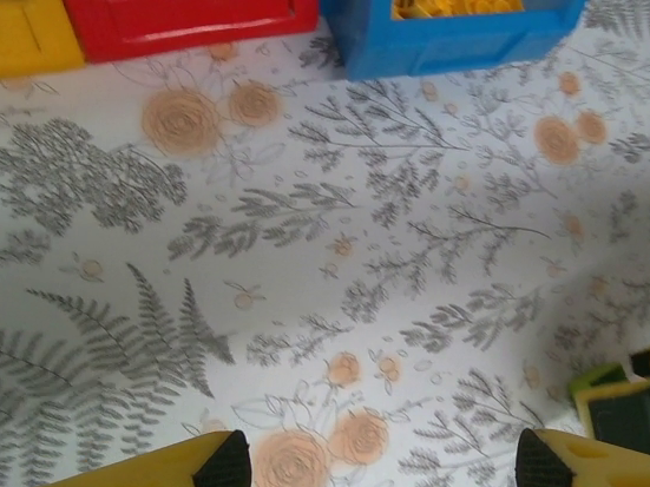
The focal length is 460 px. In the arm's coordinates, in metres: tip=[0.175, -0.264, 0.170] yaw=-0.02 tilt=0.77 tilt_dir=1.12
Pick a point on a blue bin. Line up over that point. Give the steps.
Blue bin: at (379, 46)
Spot straight below the gripper: (266, 417)
Error right in the picture ≈ 0.040 m
Error up in the picture ≈ 0.188 m
Picture right, in the arm's axes = (cos(yaw), sin(yaw)) = (cos(-0.02), sin(-0.02)) = (1.000, -0.020)
Picture up, in the arm's axes = (-sin(yaw), cos(yaw)) = (0.020, 1.000)
Move = error right × picture right + error up × picture up = 0.040 × (1.000, -0.020) + 0.188 × (0.020, 1.000) = (0.044, 0.187) m
New position = tip + move = (0.175, -0.264) + (0.044, 0.187) = (0.219, -0.077) m
Length of the move = √(0.044² + 0.187²) = 0.192 m
Lined up to begin with (within 0.02 m)? 0.192 ≥ 0.02, so no
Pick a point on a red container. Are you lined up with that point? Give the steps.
Red container: at (115, 30)
Spot straight below the gripper: (266, 417)
Error right in the picture ≈ -0.084 m
Error up in the picture ≈ 0.175 m
Picture right, in the arm's axes = (cos(yaw), sin(yaw)) = (cos(-0.02), sin(-0.02)) = (1.000, -0.020)
Picture up, in the arm's axes = (-sin(yaw), cos(yaw)) = (0.020, 1.000)
Move = error right × picture right + error up × picture up = -0.084 × (1.000, -0.020) + 0.175 × (0.020, 1.000) = (-0.081, 0.177) m
New position = tip + move = (0.175, -0.264) + (-0.081, 0.177) = (0.094, -0.087) m
Length of the move = √((-0.081)² + 0.177²) = 0.195 m
Lined up (within 0.02 m)? 0.195 ≥ 0.02, so no
